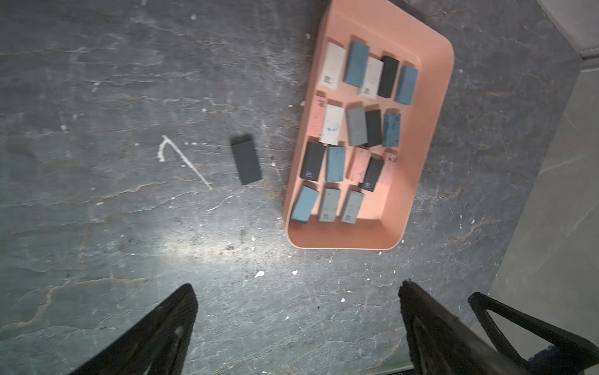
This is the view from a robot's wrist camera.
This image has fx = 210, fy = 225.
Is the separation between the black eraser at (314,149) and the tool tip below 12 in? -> yes
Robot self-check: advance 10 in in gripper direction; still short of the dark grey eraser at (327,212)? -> no
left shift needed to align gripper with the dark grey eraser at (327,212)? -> no
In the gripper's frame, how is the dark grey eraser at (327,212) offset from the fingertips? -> 1.6 in right; 3.2 in down; 6.9 in forward
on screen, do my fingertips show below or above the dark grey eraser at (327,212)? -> below
